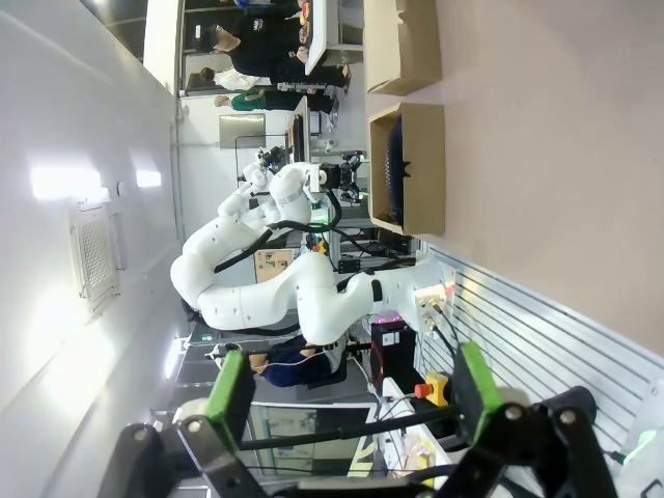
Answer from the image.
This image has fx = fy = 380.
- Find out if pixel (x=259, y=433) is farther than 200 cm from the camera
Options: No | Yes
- No
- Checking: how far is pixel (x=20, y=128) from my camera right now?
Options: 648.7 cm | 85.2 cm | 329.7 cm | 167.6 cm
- 167.6 cm
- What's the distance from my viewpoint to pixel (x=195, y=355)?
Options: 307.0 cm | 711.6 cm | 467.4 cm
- 467.4 cm
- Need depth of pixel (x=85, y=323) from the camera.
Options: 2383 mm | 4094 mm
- 2383 mm
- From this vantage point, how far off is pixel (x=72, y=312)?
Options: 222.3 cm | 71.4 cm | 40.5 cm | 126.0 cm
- 222.3 cm
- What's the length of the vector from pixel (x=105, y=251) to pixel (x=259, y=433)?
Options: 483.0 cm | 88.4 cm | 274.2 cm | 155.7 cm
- 274.2 cm
